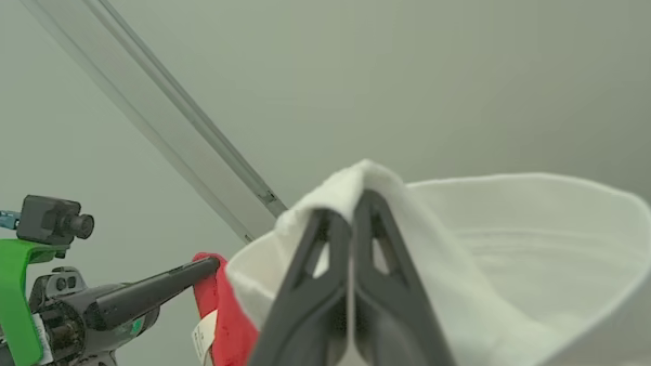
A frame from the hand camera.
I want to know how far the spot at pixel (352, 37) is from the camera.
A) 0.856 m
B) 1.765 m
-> A
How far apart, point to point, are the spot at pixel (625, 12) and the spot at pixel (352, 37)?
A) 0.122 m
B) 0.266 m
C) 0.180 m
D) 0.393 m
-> D
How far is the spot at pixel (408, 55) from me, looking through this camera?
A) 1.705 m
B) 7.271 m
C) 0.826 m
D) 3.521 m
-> C
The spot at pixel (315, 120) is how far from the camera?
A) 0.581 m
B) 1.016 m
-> B
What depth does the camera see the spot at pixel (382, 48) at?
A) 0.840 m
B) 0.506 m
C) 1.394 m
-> A
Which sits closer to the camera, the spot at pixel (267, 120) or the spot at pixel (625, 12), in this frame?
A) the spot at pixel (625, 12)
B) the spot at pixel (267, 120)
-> A
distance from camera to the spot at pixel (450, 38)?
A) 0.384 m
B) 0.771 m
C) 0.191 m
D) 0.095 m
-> B
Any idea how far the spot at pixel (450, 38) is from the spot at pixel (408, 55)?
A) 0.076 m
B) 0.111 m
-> A
